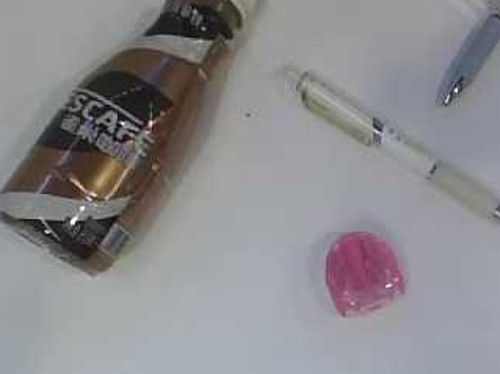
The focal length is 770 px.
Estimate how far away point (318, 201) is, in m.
0.407
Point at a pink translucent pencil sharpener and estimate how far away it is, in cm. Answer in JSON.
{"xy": [369, 269], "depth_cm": 38.8}
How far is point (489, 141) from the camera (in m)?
0.416
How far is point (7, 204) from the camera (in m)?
0.341
